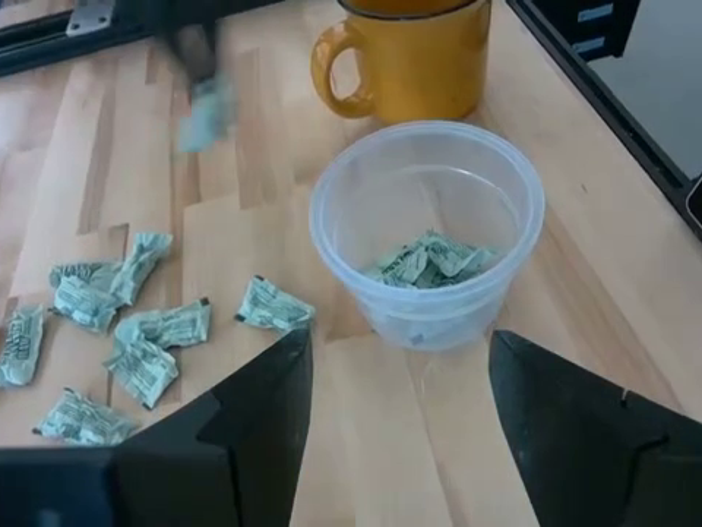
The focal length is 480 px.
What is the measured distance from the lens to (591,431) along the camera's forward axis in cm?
6.6

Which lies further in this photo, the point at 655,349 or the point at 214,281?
the point at 214,281

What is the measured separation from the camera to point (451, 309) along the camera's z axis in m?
0.198

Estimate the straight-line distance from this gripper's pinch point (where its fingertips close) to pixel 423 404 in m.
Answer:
0.150

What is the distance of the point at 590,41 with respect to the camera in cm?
61.7

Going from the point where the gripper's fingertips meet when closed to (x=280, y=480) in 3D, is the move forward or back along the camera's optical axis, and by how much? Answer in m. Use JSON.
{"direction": "back", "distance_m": 0.030}

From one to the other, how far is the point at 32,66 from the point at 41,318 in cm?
35.4

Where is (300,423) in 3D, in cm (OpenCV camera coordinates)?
(-1.0, 3.1, 9.1)

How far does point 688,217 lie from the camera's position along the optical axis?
10.79 inches

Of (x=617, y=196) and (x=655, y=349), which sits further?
(x=617, y=196)

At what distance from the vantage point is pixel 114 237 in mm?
355

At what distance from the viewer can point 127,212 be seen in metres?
0.369

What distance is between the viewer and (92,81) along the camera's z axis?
48.7 cm

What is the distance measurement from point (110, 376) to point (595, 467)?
11.39 inches

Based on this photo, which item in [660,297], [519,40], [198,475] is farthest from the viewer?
[519,40]

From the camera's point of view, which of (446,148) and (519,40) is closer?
(446,148)

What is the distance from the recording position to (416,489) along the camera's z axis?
8.83 inches

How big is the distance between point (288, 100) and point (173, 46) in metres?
0.214

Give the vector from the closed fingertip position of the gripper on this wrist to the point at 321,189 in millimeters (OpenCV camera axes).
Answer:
(-27, -56, 121)

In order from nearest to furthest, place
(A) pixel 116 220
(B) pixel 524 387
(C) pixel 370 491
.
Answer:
(B) pixel 524 387 < (C) pixel 370 491 < (A) pixel 116 220

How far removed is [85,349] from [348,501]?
0.195 meters

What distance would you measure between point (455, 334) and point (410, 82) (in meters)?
0.188

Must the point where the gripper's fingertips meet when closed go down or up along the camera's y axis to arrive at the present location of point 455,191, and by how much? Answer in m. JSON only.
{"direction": "up", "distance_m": 0.061}

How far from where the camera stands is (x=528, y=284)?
276mm

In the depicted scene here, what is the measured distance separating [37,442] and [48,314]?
0.296ft

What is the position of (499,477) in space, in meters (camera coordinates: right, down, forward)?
(0.070, 0.101, 0.221)

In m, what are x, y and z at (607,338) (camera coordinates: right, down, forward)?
(0.137, 0.040, 0.249)
